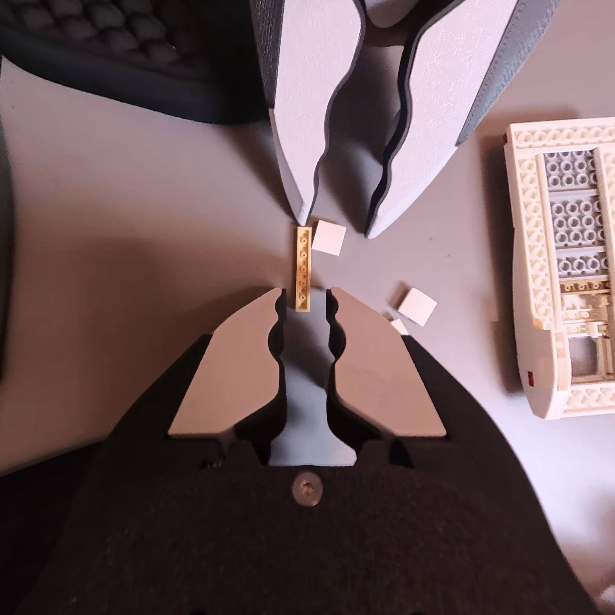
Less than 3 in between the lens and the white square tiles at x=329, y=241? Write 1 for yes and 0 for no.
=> 0
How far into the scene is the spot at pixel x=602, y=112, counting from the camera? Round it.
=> approximately 6 in
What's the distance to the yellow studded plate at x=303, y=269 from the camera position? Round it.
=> approximately 6 in
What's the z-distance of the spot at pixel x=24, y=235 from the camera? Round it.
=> approximately 6 in
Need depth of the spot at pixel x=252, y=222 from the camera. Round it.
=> approximately 6 in
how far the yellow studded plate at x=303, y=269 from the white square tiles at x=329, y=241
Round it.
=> approximately 1 in
